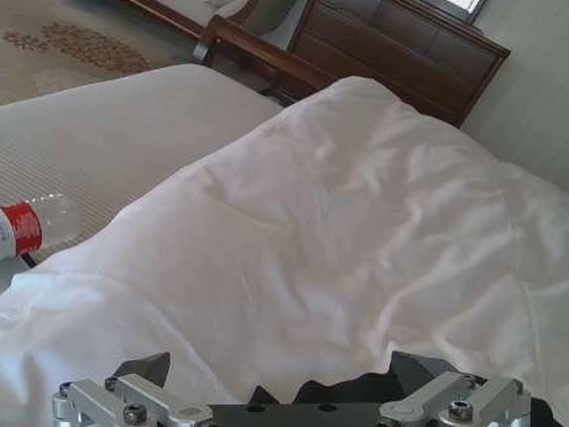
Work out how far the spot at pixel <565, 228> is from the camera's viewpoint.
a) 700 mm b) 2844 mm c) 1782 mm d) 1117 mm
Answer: d)
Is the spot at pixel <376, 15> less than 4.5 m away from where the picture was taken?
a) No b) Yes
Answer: b)
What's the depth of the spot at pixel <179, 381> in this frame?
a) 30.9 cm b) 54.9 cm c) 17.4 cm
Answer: a)
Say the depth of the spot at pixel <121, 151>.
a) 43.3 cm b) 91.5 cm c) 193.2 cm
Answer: b)
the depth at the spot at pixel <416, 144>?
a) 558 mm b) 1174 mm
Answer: b)
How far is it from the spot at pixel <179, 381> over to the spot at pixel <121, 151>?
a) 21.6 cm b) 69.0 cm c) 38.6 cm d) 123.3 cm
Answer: b)
